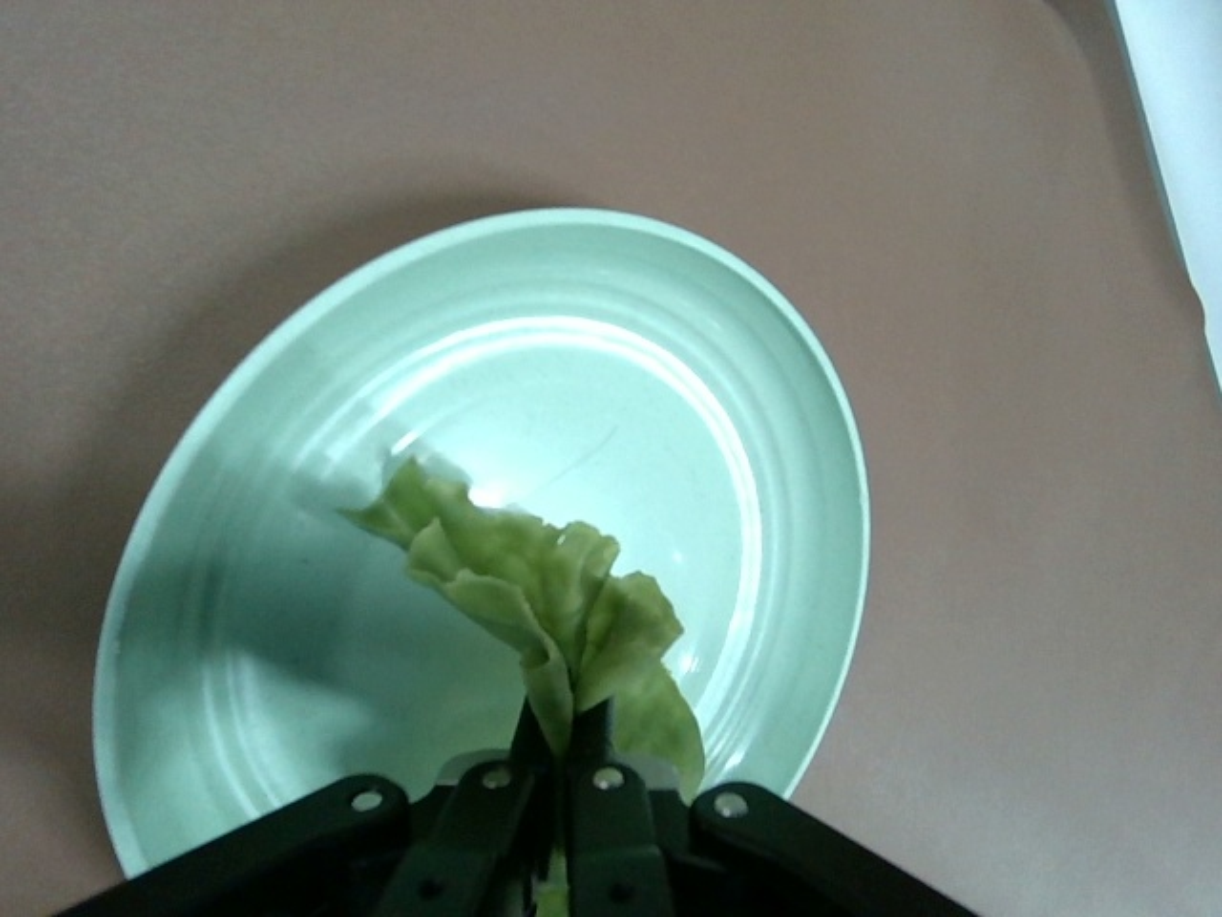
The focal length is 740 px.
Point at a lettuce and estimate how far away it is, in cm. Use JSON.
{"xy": [541, 593], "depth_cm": 14.6}
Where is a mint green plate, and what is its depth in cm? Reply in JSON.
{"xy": [766, 440], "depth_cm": 21.5}
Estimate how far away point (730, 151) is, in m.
0.20
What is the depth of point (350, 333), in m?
0.14
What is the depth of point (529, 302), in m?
0.16
